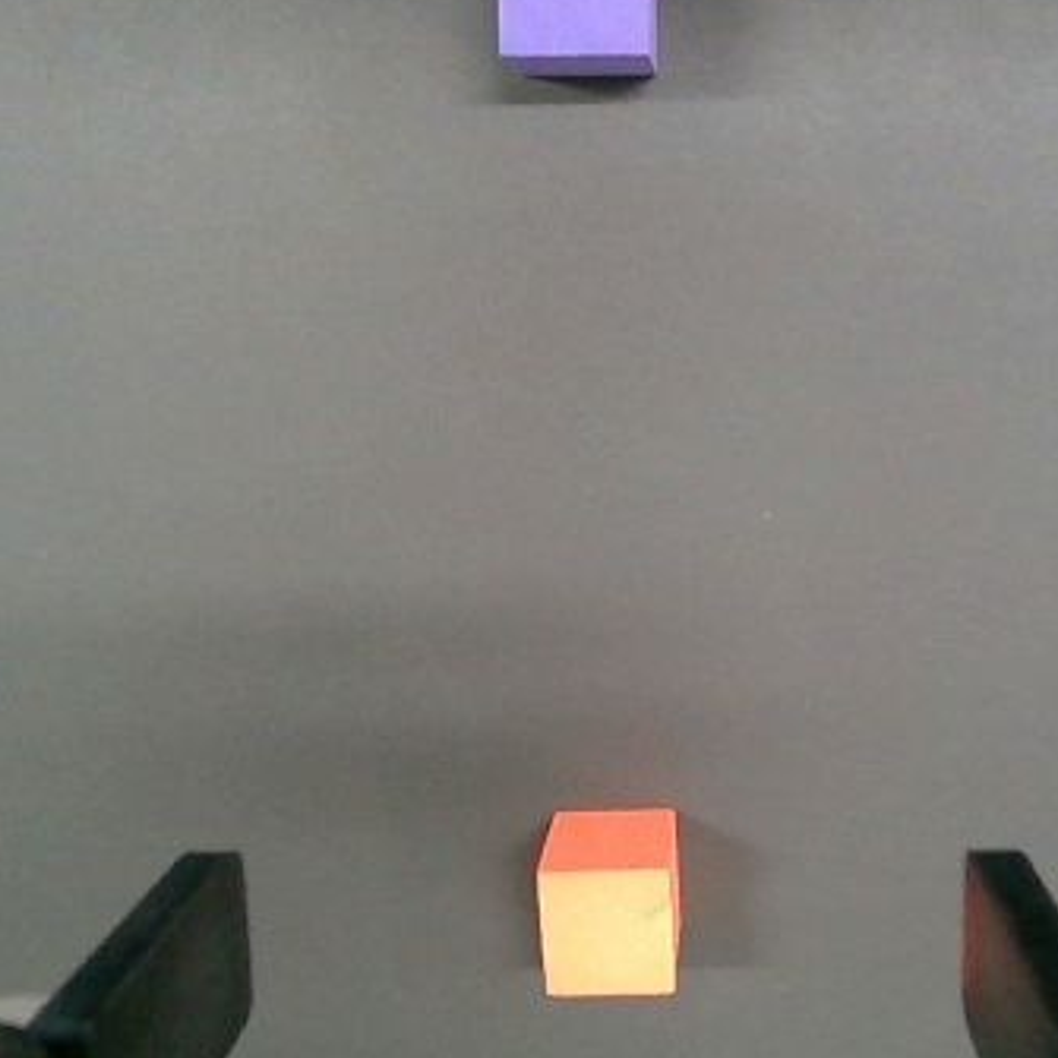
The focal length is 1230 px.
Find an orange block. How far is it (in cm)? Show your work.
Location: (607, 882)
Endpoints: (606, 814), (613, 994)
Apparent size = √((613 - 606)² + (994 - 814)²) = 180 px
Physical size ≈ 8.1 cm
Depth = focal length × physical size / apparent size = 1230 × 8.1 / 180 = 55.4 cm
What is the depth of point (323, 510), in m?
0.59
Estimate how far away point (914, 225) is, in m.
0.56
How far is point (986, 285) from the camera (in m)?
0.56
